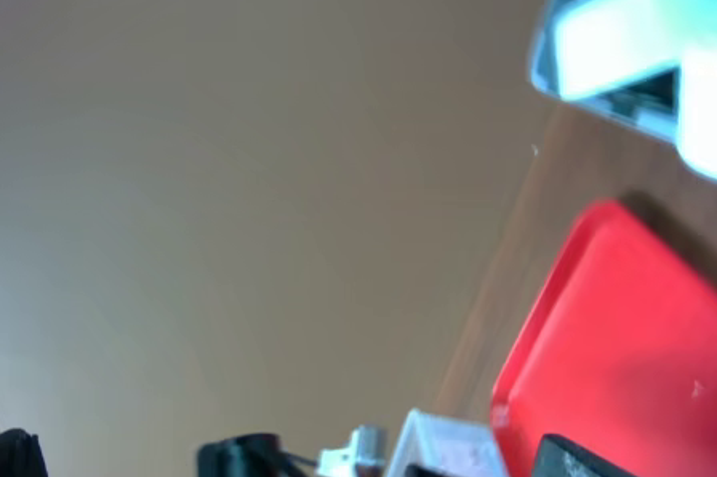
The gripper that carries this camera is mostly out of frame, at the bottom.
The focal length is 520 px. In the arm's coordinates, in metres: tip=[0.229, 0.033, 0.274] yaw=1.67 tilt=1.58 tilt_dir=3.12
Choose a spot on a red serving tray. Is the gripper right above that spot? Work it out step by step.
Red serving tray: at (645, 373)
Going straight down, the gripper lands: right of the picture
Gap right in the picture ≈ -0.100 m
Gap up in the picture ≈ 0.269 m
Picture right, in the arm's axes = (cos(yaw), sin(yaw)) = (cos(1.67), sin(1.67)) = (-0.099, 0.995)
Picture up, in the arm's axes = (-sin(yaw), cos(yaw)) = (-0.995, -0.099)
Move = gap right · picture right + gap up · picture up = -0.100 · (-0.099, 0.995) + 0.269 · (-0.995, -0.099) = (-0.258, -0.126) m
New position = tip + move = (0.229, 0.033) + (-0.258, -0.126) = (-0.029, -0.093) m
Distance to move = √((-0.258)² + (-0.126)²) = 0.287 m
Lined up (within 0.02 m)? 0.287 ≥ 0.02, so no
